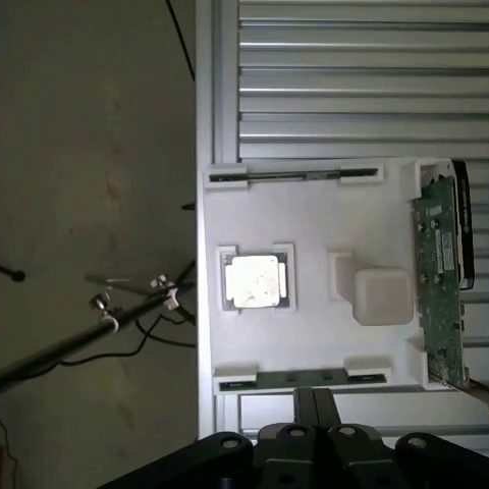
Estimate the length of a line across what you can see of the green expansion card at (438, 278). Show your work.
True span ≈ 14.8 cm
Opposite edges: (432, 183), (445, 382)
Span in pixels = √((445 - 432)² + (382 - 183)²) = 199 px
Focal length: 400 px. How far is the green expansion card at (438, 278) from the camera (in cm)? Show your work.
Depth = focal length × true span / span in pixels = 400 × 14.8 / 199 = 29.7 cm
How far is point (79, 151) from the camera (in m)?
1.218
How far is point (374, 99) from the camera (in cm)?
35.3
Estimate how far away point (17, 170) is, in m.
1.225
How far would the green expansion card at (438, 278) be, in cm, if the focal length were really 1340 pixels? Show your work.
Depth = focal length × true span / span in pixels = 1340 × 14.8 / 199 = 99.7 cm
